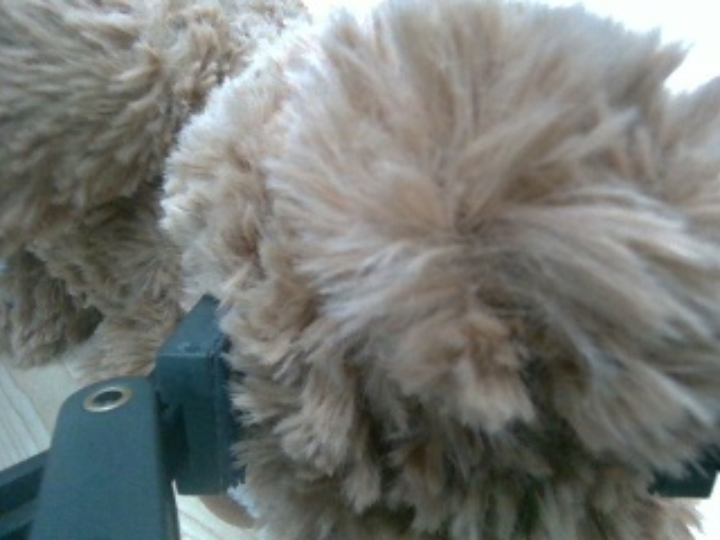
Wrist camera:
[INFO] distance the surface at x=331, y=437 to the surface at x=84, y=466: 1 in
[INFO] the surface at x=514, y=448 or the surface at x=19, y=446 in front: the surface at x=514, y=448
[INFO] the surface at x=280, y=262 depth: 3 in
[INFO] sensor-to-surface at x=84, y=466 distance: 2 in
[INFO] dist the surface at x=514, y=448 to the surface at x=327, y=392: 1 in
